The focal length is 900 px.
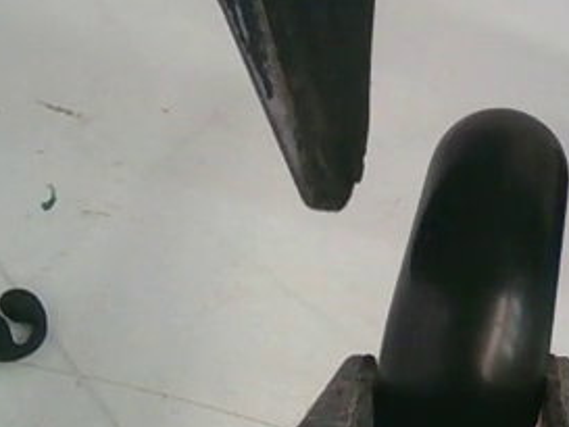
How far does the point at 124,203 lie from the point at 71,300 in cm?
4.7

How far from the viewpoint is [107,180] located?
381 mm

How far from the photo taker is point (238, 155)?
390mm

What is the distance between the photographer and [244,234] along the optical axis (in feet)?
1.203

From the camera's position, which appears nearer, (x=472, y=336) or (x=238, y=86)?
(x=472, y=336)

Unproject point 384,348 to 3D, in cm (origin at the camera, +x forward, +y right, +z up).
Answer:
(12.8, 1.5, -1.9)

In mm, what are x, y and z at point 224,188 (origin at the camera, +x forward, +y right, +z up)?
(380, -22, 10)

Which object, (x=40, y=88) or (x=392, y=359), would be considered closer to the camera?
(x=392, y=359)

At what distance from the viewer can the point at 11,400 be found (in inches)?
12.70

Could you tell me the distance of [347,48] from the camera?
137 mm

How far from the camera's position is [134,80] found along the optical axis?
1.357ft

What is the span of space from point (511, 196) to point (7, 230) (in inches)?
10.54

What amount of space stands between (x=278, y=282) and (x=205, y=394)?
5.4cm

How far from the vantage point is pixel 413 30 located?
0.442 metres

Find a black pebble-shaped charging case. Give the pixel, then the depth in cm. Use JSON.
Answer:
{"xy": [474, 298], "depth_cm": 12.2}

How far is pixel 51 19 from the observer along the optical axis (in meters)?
0.433

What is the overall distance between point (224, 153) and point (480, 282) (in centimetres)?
27.4

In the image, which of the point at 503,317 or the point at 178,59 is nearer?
the point at 503,317
